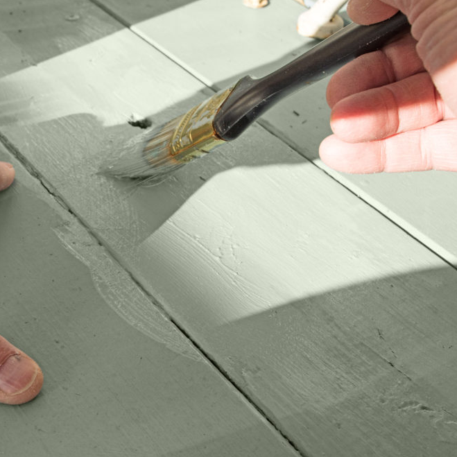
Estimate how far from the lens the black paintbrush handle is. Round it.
19 inches

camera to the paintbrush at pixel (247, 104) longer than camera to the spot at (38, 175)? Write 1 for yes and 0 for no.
0

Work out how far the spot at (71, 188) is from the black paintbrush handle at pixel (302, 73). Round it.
7 inches

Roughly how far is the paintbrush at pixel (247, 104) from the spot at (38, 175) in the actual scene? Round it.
6 inches

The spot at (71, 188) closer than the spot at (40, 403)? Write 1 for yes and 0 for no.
0

